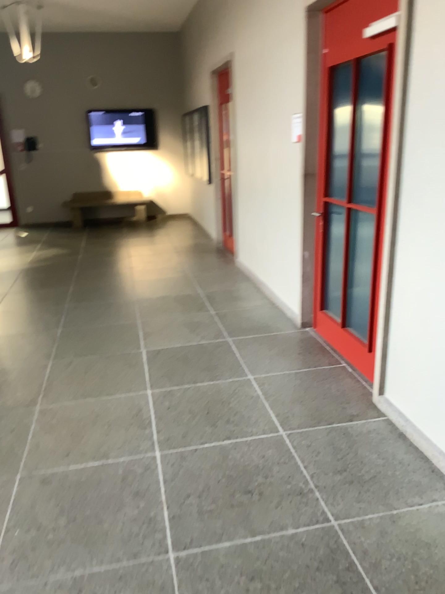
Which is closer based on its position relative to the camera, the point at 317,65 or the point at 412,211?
the point at 412,211

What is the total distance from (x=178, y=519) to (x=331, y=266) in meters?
2.46

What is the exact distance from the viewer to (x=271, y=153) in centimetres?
444

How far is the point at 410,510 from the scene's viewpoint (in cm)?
213

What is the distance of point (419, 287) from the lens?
7.93 ft

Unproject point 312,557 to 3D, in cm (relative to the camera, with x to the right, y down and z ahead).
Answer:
(35, 102, 191)

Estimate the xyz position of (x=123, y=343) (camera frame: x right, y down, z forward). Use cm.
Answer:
(-82, 39, 400)

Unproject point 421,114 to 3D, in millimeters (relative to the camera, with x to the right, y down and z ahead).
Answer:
(914, -835, 2258)

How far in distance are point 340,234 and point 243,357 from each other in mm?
1330

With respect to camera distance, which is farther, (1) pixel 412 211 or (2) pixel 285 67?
(2) pixel 285 67

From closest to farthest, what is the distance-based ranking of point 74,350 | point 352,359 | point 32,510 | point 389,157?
1. point 32,510
2. point 389,157
3. point 352,359
4. point 74,350

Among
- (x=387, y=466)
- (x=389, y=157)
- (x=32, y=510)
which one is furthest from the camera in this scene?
(x=389, y=157)

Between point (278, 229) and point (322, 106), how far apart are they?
1248 mm

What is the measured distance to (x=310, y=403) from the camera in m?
2.99

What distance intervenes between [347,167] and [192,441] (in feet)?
7.98

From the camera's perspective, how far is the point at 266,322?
430cm

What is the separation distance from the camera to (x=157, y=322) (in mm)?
4422

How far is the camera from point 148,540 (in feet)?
6.64

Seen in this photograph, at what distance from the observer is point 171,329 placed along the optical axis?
4.25m

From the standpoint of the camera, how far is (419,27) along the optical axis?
88.7 inches

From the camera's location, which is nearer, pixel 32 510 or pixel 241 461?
pixel 32 510

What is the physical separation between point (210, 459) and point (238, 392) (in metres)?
0.70

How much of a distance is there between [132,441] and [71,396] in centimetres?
70
